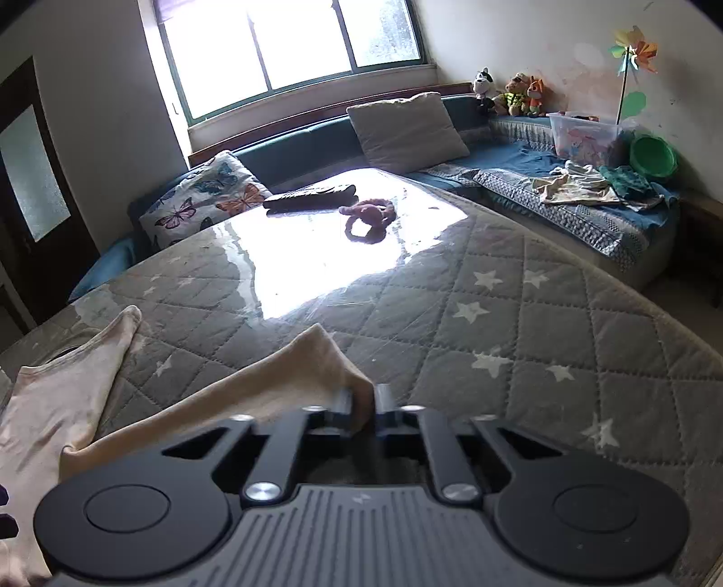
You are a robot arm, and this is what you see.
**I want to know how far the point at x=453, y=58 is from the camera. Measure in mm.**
2035 mm

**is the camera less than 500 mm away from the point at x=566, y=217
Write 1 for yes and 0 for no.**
0

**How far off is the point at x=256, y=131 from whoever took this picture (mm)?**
1941 mm

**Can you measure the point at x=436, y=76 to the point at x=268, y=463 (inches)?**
125.2 in

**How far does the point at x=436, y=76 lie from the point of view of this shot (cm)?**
235.0 cm

